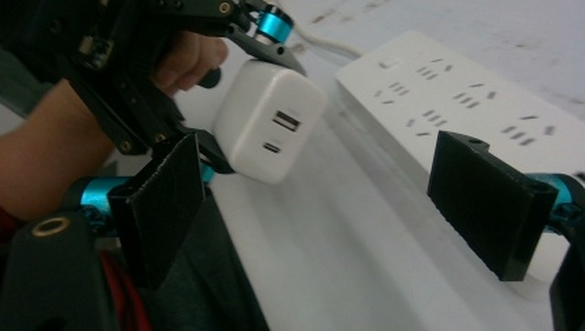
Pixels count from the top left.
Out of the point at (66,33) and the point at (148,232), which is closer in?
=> The point at (148,232).
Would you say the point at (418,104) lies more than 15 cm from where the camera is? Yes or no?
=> Yes.
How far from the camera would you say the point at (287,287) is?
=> Approximately 20.4 cm.
